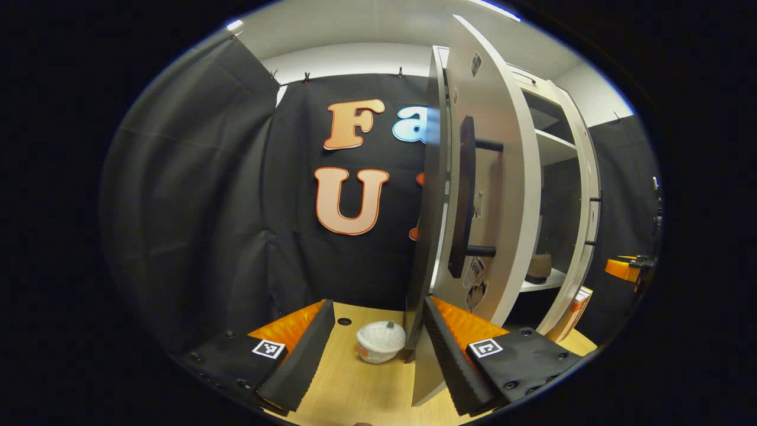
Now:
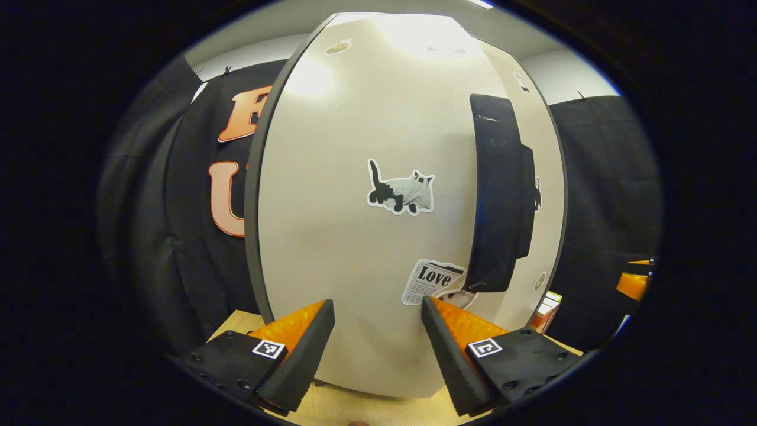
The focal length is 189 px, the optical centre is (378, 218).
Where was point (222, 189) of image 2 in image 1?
[330, 191]
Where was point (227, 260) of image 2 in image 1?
[326, 255]
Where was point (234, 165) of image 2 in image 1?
[344, 172]
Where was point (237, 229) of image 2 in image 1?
[344, 228]
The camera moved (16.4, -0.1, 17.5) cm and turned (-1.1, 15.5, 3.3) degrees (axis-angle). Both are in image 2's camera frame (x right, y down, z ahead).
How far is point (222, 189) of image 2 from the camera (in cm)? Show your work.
Same point in image 1: (330, 191)
Lens distortion: too large to triangulate
Depth by eye ≈ 51.2 cm
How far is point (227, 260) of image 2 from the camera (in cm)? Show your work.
Same point in image 1: (326, 255)
Lens distortion: too large to triangulate
Depth by eye ≈ 56.1 cm
